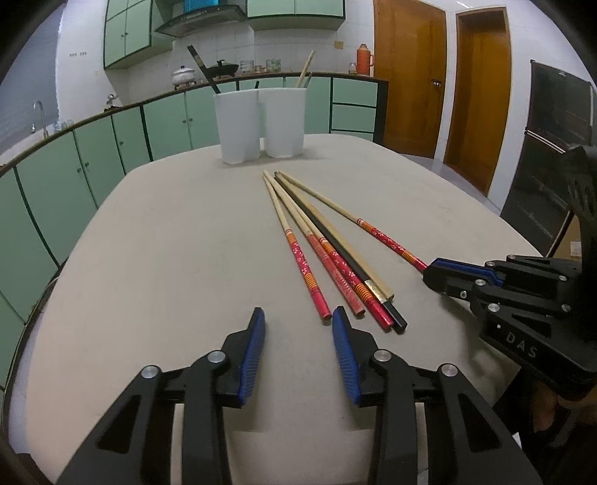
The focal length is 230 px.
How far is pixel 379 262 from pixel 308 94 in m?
1.80

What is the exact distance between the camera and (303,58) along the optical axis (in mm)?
1619

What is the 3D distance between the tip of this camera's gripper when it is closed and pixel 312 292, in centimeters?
2.0

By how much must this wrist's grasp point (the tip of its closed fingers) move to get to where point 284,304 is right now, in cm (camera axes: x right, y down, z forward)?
(-0.8, -0.3, 0.9)

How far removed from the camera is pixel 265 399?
0.10m

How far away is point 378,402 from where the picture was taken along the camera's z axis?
0.06m

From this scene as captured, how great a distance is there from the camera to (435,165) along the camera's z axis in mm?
2064

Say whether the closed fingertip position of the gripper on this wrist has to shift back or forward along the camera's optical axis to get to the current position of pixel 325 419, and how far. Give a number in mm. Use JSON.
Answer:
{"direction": "back", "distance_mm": 44}

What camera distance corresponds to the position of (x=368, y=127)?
5.364 ft

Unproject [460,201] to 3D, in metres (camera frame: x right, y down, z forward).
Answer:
(0.235, -0.076, 0.263)

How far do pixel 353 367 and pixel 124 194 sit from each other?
404 millimetres

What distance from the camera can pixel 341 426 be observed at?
0.274 feet

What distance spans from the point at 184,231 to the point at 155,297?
0.270 ft

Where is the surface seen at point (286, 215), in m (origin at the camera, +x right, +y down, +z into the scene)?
(-0.012, -0.037, 0.219)

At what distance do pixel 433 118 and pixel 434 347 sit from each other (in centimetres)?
283.8

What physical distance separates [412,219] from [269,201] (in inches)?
6.08

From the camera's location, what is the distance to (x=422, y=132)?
2.08 metres

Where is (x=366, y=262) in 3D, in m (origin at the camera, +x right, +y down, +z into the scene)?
(0.052, 0.007, 0.168)

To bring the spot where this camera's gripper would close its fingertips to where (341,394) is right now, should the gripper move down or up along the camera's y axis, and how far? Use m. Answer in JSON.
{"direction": "down", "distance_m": 0.035}

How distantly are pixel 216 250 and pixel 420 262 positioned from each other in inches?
6.48

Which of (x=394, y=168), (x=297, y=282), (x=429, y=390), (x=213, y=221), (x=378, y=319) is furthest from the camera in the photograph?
(x=394, y=168)

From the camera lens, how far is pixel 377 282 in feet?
0.47

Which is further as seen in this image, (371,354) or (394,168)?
(394,168)

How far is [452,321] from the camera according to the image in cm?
12.4

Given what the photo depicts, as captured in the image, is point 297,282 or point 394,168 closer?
point 297,282

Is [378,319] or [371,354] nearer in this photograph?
[371,354]

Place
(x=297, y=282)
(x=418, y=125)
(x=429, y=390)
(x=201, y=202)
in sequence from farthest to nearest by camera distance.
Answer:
(x=418, y=125) → (x=201, y=202) → (x=297, y=282) → (x=429, y=390)
